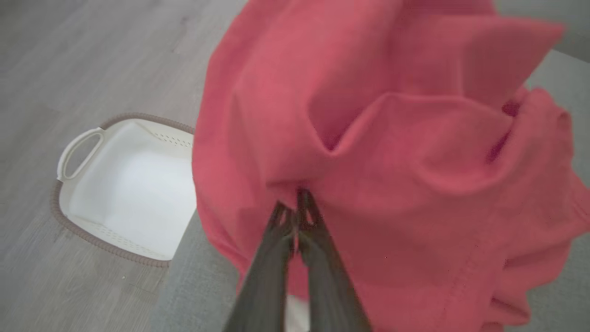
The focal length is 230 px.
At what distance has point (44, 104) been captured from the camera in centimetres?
61.7

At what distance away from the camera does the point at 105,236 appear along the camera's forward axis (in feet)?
1.20

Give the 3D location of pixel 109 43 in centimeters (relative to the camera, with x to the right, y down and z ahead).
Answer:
(-62.4, -45.0, 72.5)

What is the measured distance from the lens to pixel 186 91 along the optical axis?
26.03 inches

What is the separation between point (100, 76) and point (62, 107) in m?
0.14

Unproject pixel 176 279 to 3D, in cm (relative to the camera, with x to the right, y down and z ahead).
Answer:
(-8.7, 7.6, 16.2)

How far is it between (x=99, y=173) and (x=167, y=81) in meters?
0.37

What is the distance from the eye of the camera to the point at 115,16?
0.78 meters

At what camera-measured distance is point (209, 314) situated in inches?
5.78

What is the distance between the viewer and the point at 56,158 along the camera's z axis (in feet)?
1.82

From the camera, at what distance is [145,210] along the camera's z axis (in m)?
0.42

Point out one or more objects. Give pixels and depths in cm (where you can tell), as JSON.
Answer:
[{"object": "red garment", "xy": [392, 152]}, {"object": "white laundry basket", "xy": [124, 184], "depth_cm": 44.0}]

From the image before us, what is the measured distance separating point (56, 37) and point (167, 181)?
0.81 meters

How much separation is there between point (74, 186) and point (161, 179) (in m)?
0.15

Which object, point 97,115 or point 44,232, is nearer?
point 44,232

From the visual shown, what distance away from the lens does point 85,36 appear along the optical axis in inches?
28.92

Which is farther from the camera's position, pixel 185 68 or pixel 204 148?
pixel 185 68
